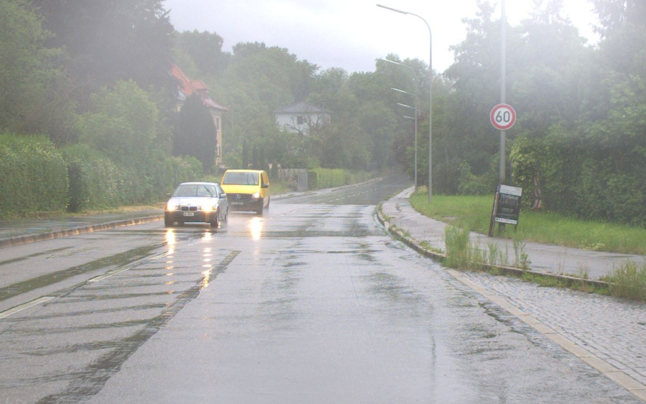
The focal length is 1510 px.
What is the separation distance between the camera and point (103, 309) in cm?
1643

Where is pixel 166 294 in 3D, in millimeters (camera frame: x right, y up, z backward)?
(-1934, -1130, -18661)

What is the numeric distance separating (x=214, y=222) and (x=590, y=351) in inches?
1351

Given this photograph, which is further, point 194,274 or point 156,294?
point 194,274

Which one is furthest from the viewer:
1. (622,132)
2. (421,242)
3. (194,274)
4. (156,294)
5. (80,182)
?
(80,182)

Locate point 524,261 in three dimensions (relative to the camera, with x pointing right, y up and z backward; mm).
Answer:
(3243, -945, -24317)

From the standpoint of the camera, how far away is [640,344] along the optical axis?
13883mm

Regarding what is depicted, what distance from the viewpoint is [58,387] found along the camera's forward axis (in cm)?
1038

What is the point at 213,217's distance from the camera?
46815 mm

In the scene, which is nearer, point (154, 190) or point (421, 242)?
point (421, 242)

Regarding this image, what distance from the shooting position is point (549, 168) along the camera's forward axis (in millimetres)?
49773

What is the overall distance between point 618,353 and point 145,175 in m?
54.8

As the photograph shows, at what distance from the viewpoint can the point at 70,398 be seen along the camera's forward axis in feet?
32.3

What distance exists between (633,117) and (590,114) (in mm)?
5626

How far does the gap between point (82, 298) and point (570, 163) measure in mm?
27678

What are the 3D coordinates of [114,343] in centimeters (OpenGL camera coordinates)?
(-180, -121, -1299)

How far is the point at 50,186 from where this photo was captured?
48.5m

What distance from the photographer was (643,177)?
3752 centimetres

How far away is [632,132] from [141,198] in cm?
3244

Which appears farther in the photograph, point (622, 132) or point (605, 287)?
point (622, 132)

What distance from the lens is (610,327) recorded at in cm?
1530

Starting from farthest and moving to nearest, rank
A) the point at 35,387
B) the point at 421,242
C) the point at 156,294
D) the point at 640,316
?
the point at 421,242 → the point at 156,294 → the point at 640,316 → the point at 35,387

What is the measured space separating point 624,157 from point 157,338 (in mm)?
26950
